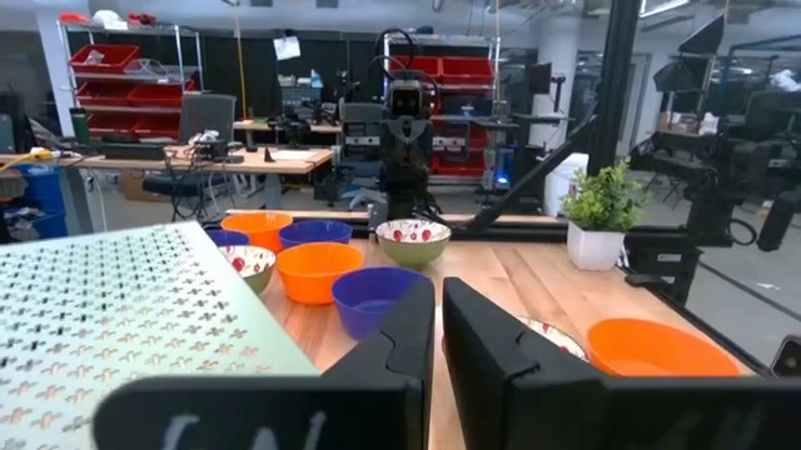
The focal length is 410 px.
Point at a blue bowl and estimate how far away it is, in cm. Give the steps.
Position in the image: (307, 231)
Opposite edges: (279, 236), (351, 229)
Size in the image = sqrt((351 - 279)**2 + (236 - 229)**2) = 72 px
Actual size ~ 12.1 cm
Depth = focal length * actual size / size in the image = 410 * 12.1 / 72 = 68.9 cm
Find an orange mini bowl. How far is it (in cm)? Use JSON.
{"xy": [313, 263], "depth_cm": 60.2}
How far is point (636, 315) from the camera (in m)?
0.53
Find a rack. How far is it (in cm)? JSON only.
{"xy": [138, 73], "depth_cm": 398.2}
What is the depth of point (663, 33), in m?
4.26
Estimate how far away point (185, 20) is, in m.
4.05
